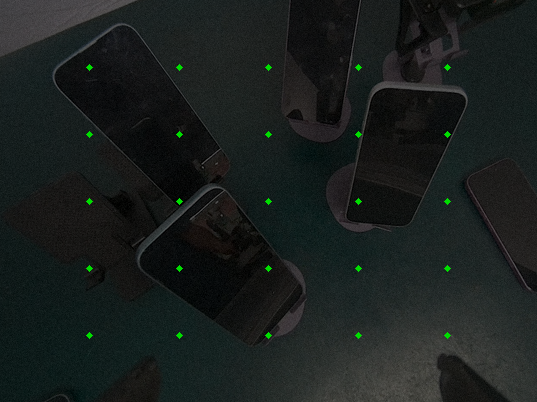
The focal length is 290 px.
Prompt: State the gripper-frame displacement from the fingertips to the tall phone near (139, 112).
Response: left 131 mm, up 49 mm, forward 193 mm

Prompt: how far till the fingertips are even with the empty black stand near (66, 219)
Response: 167 mm

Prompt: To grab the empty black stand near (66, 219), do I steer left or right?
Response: left

